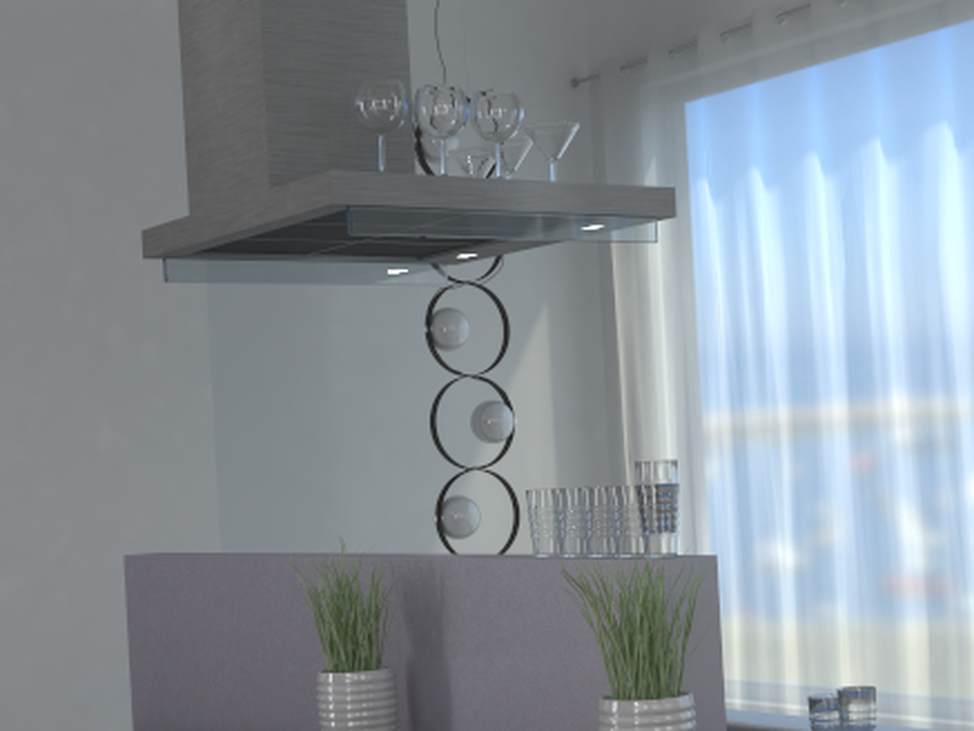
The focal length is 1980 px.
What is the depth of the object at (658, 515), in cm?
323.6
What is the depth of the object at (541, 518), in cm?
349.5
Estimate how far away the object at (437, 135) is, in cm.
442.9
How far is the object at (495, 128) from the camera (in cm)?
451.7
